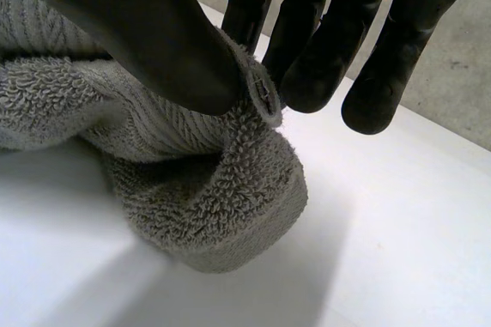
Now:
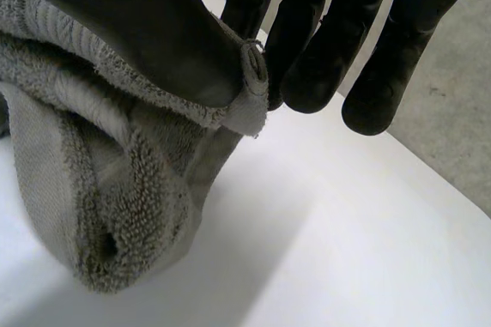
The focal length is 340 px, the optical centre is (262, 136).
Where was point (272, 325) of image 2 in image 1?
[388, 295]
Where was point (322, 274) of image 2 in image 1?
[413, 245]
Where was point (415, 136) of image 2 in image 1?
[446, 113]
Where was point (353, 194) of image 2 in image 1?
[411, 172]
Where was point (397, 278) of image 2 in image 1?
[480, 241]
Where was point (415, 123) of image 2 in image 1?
[443, 99]
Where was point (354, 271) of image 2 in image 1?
[439, 239]
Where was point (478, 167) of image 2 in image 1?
out of view
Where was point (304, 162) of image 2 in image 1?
[358, 150]
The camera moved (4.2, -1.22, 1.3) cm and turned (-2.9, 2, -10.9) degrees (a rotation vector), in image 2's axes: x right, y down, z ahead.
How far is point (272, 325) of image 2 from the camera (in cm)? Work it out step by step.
Same point in image 1: (388, 295)
Lens distortion: small
With the camera's turn undone = (388, 295) rotated by (2.9, -2, 10.9) degrees = (343, 292)
Shift in x = 343 - 272 = 71 px
Pixels from centre = 343 - 262 = 81 px
Depth = (focal length * move right - pixels from centre * move ahead) / shift = (340 * 4.2 - 81 * 1.3) / 71 = (1428 - 105.3) / 71 = 1322.7 / 71 = 18.6 cm
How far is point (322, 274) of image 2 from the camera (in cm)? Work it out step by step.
Same point in image 1: (413, 245)
Lens distortion: small
With the camera's turn undone = (413, 245) rotated by (2.9, -2, 10.9) degrees = (376, 250)
Shift in x = 376 - 322 = 54 px
Pixels from centre = 376 - 262 = 114 px
Depth = (focal length * move right - pixels from centre * move ahead) / shift = (340 * 4.2 - 114 * 1.3) / 54 = (1428 - 148.2) / 54 = 1279.8 / 54 = 23.7 cm
